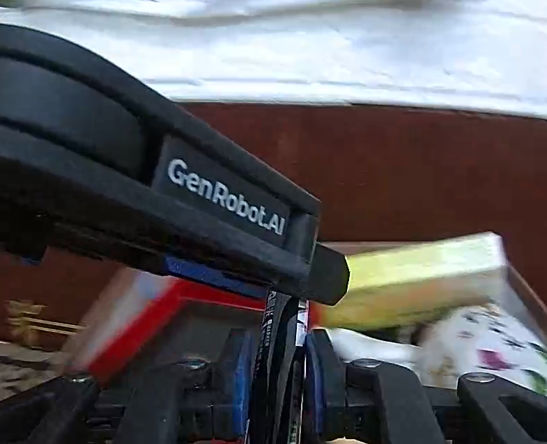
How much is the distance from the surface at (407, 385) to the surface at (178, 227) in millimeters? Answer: 49 mm.
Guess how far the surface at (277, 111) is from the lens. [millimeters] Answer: 422 mm.
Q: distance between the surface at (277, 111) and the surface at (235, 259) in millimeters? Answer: 342 mm.
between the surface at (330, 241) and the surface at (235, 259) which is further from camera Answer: The surface at (330, 241).
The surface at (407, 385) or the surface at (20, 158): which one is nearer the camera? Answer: The surface at (20, 158).
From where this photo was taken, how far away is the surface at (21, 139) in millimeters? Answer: 66 mm.
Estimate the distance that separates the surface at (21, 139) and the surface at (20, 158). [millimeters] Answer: 3 mm.
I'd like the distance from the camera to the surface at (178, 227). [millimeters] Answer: 80 mm.
